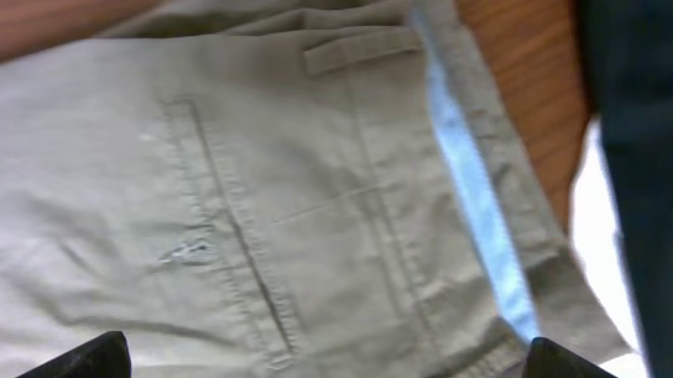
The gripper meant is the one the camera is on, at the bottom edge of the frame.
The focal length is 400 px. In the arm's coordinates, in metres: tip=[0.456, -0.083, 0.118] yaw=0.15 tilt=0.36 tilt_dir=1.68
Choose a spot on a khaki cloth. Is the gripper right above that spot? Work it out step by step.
Khaki cloth: pixel (194, 192)
Where the gripper would land: (324, 269)
Error right in the image ≈ -0.069 m
Error up in the image ≈ 0.042 m
Image right, in the arm's axes = (cos(yaw), sin(yaw)) = (cos(0.15), sin(0.15)) = (0.989, 0.149)
Image up, in the arm's axes = (-sin(yaw), cos(yaw)) = (-0.149, 0.989)
Move = error right × image right + error up × image up = -0.069 × (0.989, 0.149) + 0.042 × (-0.149, 0.989) = (-0.074, 0.031) m
Goal = tip + move = (0.456, -0.083) + (-0.074, 0.031) = (0.382, -0.052) m
Length of the move = √((-0.074)² + 0.031²) = 0.080 m
Lined up (within 0.02 m)? 0.080 ≥ 0.02, so no
